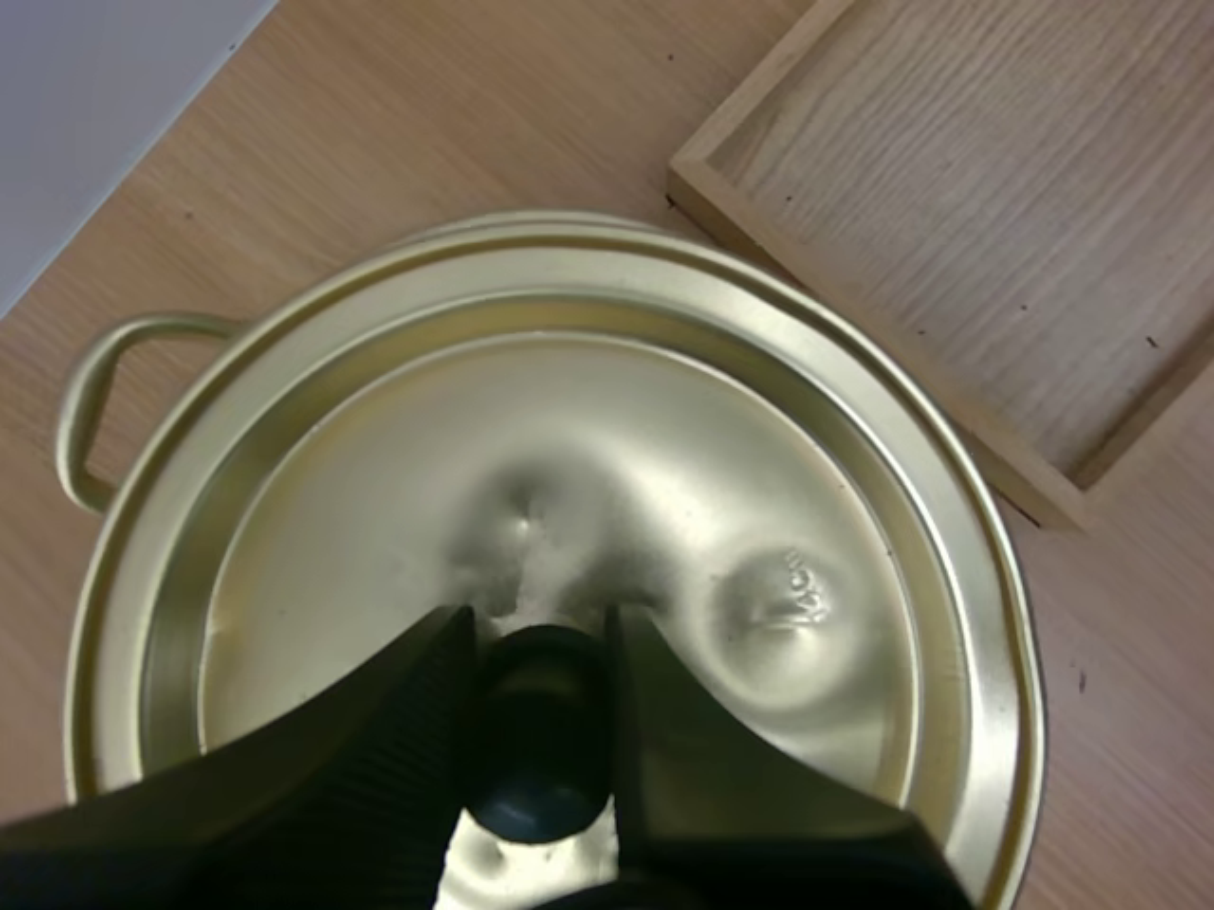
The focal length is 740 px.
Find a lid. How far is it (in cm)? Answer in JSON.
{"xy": [528, 418], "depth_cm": 14.0}
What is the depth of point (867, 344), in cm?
13.0
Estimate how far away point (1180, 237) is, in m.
0.220
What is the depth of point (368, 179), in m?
0.248
